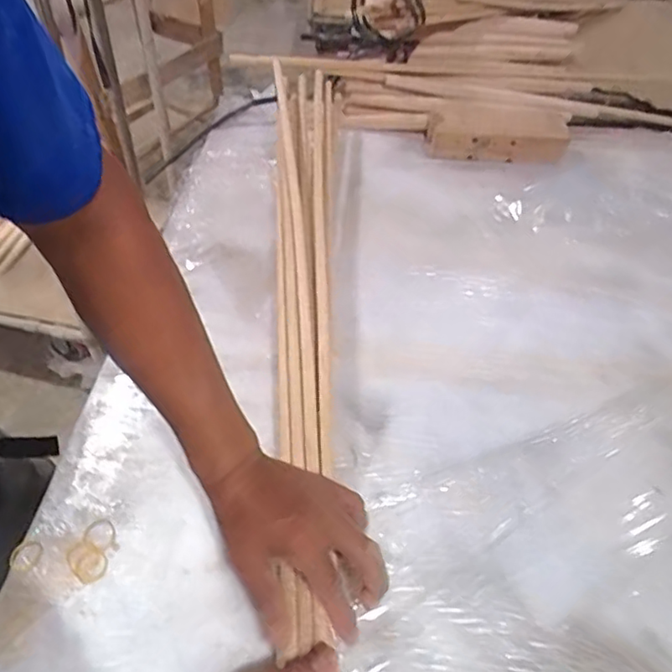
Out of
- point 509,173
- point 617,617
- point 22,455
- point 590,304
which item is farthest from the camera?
point 509,173

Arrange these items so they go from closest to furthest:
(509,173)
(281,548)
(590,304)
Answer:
(281,548)
(590,304)
(509,173)

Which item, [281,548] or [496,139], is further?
[496,139]

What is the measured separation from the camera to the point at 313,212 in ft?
2.529

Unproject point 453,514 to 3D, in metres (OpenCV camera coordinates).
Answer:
(0.112, 0.171, 0.566)

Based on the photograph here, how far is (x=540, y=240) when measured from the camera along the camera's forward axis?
849mm

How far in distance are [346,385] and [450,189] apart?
421 mm

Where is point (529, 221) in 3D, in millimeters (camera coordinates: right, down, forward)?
(279, -165, 876)

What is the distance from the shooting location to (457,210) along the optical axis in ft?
2.933

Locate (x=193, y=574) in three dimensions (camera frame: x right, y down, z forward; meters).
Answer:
(-0.126, 0.211, 0.510)

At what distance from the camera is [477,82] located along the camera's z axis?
1026mm

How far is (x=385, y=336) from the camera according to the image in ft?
2.330

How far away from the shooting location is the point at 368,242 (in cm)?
79.0

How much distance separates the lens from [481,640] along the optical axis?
1.608 feet

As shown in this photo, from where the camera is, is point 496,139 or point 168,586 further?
point 496,139

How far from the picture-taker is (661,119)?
1094mm

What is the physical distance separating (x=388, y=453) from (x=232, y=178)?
51.4 cm

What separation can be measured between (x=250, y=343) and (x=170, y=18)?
6.164ft

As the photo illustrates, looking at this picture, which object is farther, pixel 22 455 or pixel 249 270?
pixel 249 270

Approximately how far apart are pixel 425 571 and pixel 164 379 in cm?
28.6

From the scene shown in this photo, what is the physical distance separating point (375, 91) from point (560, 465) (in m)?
0.711

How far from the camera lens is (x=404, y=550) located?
1.754 ft

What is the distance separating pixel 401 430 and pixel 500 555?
15.4 centimetres
